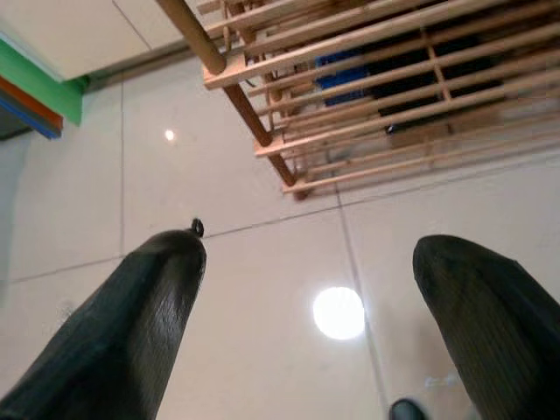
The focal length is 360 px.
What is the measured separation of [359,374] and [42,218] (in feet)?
2.88

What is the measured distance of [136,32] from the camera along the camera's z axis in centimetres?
85.7

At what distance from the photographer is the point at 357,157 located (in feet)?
2.45

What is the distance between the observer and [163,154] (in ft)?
2.94

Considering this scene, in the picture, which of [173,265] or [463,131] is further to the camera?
[463,131]

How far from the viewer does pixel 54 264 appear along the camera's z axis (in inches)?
34.79

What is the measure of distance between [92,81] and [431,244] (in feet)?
3.82

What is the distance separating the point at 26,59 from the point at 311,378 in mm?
1000

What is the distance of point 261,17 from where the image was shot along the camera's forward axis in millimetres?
373

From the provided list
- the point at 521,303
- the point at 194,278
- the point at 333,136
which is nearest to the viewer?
the point at 521,303

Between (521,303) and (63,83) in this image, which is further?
(63,83)

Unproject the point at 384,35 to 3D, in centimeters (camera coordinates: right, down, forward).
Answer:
(9.5, -16.6, 33.3)

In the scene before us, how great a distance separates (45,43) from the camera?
33.21 inches

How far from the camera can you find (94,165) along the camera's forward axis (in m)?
0.94

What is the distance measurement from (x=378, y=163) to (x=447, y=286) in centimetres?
69.0

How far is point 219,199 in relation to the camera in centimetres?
83.1

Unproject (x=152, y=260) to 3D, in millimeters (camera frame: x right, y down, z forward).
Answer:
(-27, 10, 73)

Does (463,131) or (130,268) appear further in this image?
(463,131)

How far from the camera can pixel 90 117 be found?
98.5 cm

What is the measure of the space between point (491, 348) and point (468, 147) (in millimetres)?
749

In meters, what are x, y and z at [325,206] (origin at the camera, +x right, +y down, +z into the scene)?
(0.090, -0.008, 0.764)

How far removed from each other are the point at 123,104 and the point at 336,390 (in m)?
0.89

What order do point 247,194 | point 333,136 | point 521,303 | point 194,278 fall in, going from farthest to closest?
point 247,194 → point 333,136 → point 194,278 → point 521,303
